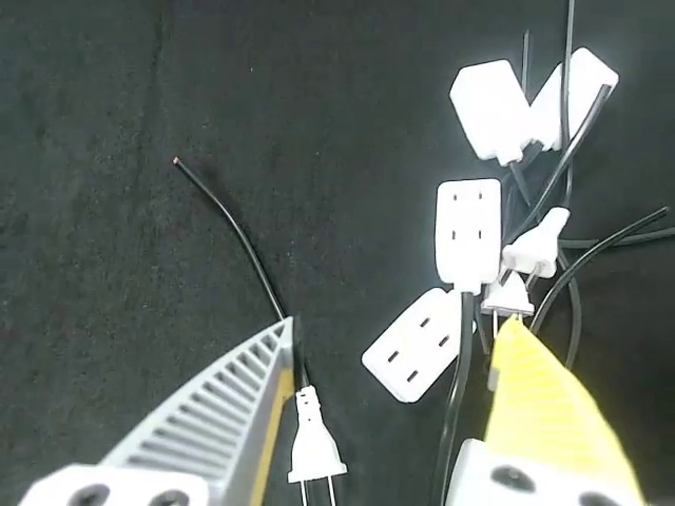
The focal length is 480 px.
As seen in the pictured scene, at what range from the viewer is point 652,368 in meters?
0.238

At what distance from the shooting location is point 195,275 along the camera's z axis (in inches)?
9.23

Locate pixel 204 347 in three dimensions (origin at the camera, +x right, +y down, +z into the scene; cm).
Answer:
(-5.7, 4.7, 22.6)

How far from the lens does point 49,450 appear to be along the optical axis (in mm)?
209

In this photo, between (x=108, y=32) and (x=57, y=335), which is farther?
(x=108, y=32)

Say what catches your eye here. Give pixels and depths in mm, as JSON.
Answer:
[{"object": "long socket block", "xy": [466, 231], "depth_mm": 228}]

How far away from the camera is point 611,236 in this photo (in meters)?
0.253

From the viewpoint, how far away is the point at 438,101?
270 mm

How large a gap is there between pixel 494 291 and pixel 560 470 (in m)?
0.160

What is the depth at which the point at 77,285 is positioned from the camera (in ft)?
0.752

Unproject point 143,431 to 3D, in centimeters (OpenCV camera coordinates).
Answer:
(-3.1, 3.2, 8.3)

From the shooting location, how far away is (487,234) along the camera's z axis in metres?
0.227

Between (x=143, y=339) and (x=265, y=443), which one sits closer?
(x=265, y=443)

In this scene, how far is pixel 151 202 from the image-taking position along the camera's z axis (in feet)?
0.797

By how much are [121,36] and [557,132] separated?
0.793ft

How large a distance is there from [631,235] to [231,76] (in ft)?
0.761

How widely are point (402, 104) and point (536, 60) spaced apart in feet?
0.285

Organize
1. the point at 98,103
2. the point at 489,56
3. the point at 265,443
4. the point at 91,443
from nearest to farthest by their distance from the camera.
the point at 265,443, the point at 91,443, the point at 98,103, the point at 489,56
